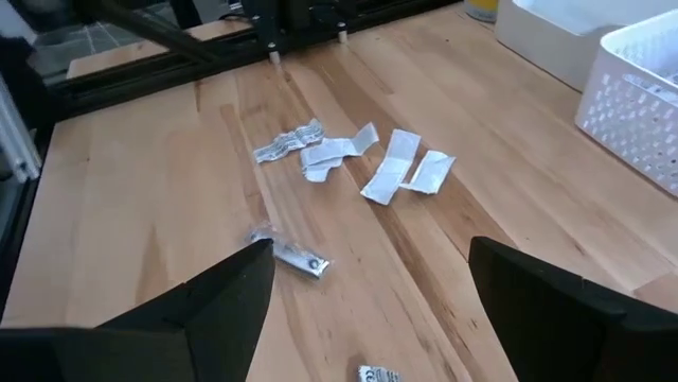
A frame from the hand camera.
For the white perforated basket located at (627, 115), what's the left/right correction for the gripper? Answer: For the fingers to line up with the white perforated basket, the hand should shift 22.7 centimetres to the right.
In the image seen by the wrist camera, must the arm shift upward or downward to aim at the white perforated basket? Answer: Pointing the TCP at the white perforated basket means moving it in the image up.
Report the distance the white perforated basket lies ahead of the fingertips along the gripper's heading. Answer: Along where the gripper points, the separation between its tips and the white perforated basket is 19.8 centimetres.
